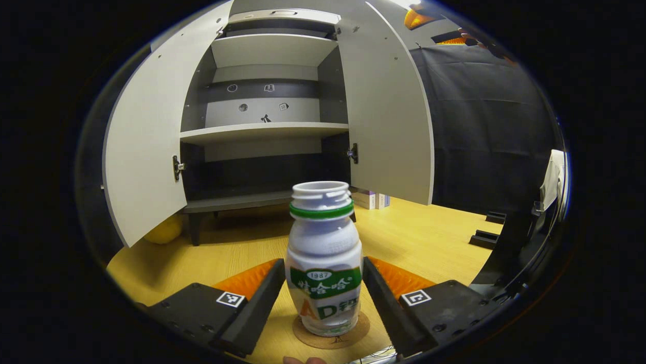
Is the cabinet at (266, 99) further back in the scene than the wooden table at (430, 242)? yes
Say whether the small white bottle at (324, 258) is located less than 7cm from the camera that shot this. no
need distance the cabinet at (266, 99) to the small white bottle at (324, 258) 72cm
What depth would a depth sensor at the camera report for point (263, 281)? 10cm
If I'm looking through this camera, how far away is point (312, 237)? 10cm
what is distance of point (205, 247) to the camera 32cm
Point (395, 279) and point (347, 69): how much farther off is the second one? 32cm
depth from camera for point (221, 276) 22cm
